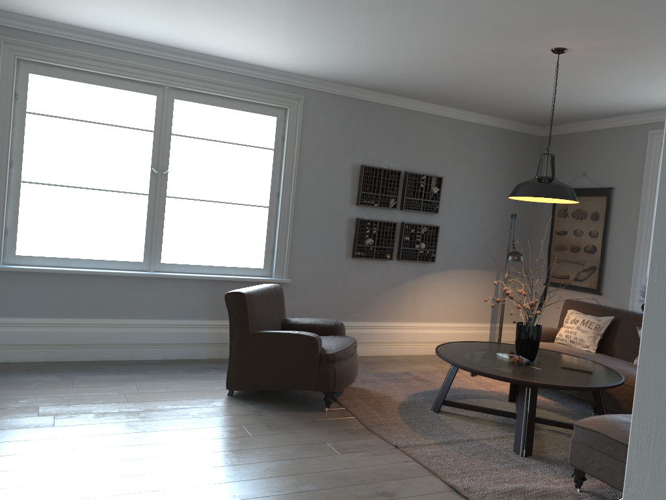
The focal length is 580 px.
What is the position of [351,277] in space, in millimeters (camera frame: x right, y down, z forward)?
(193, 320, 6000)

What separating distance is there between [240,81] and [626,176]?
13.1ft

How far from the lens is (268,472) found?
121 inches

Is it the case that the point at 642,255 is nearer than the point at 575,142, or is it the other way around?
the point at 642,255

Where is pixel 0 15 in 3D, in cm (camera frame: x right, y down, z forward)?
(-256, -178, 445)

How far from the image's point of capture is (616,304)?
19.5 feet

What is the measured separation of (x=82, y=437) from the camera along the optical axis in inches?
130

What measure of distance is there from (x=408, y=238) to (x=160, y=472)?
384cm

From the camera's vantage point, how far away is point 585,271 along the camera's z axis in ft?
20.6

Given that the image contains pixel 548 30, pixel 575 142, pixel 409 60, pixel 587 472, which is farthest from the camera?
pixel 575 142

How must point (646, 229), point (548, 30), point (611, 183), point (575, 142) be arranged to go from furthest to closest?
point (575, 142)
point (611, 183)
point (646, 229)
point (548, 30)

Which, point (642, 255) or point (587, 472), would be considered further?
point (642, 255)

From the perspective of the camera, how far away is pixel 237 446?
3388mm

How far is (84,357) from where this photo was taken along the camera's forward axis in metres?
4.89

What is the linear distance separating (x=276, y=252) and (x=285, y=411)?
1889 millimetres

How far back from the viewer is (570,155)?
6597 millimetres

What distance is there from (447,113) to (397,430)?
3735 millimetres

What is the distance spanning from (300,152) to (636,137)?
341 cm

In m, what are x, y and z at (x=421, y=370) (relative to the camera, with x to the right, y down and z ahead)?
(0.87, 1.22, 5.68)

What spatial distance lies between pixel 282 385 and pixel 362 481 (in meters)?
1.24

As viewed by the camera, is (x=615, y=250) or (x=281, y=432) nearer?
(x=281, y=432)

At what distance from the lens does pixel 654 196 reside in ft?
18.5

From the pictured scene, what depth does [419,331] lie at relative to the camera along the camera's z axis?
6.39 m
